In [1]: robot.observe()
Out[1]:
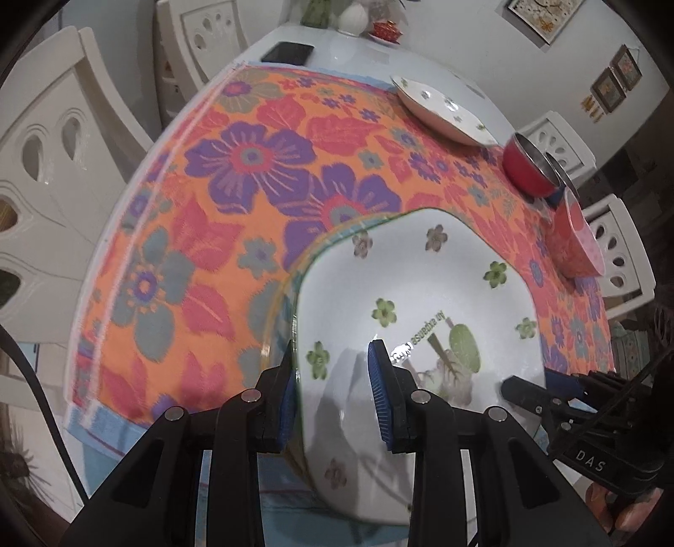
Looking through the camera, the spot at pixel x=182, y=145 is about 0.178 m away.
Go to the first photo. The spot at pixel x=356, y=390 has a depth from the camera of 0.121 m.
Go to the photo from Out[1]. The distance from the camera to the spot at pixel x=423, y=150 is 0.272 m.
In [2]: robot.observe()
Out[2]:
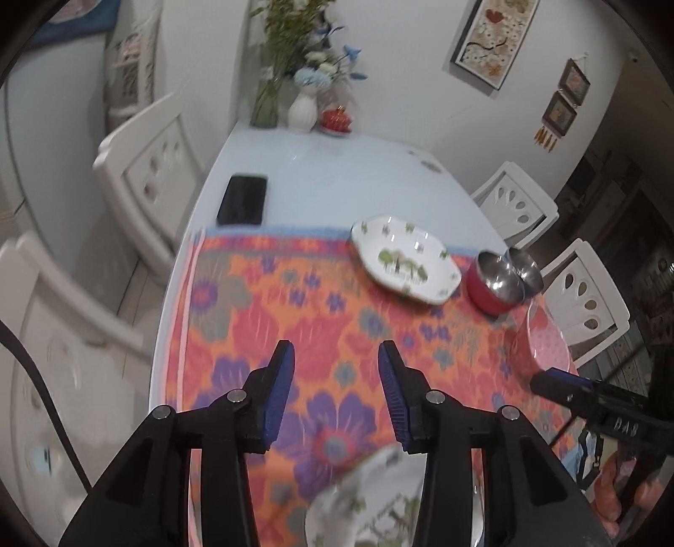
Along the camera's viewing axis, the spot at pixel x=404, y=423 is 0.068 m out.
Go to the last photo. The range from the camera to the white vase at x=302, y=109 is 0.666 m.
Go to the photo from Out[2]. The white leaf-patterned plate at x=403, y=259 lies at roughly 0.432 m from the camera.
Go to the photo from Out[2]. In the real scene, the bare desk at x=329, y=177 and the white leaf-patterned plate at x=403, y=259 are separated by 0.284 m, point to point.
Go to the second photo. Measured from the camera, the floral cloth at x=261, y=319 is 0.298 m away.
